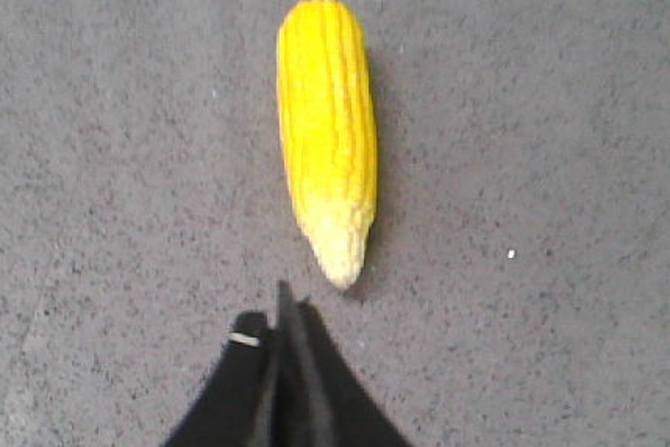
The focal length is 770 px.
Is the width of the corn above 6 cm? Return a boolean.
False

